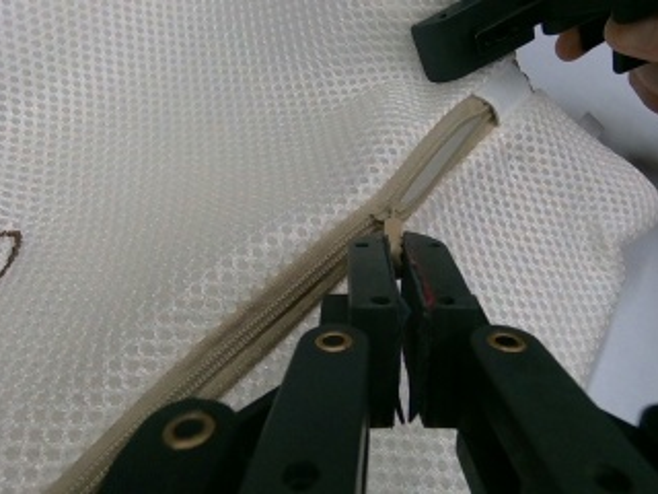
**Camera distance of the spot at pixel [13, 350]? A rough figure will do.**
11 centimetres

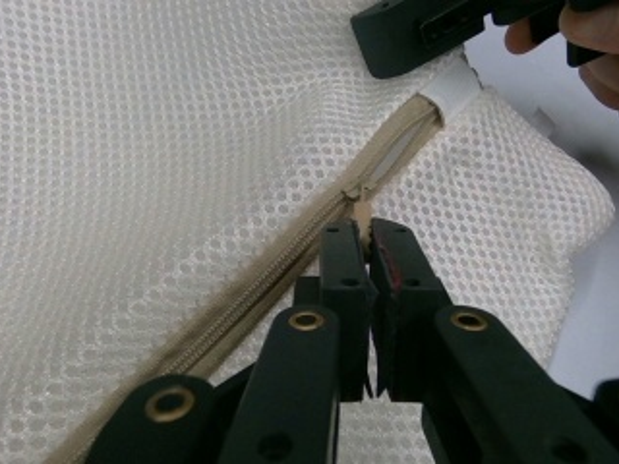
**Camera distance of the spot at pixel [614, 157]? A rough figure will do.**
23 centimetres

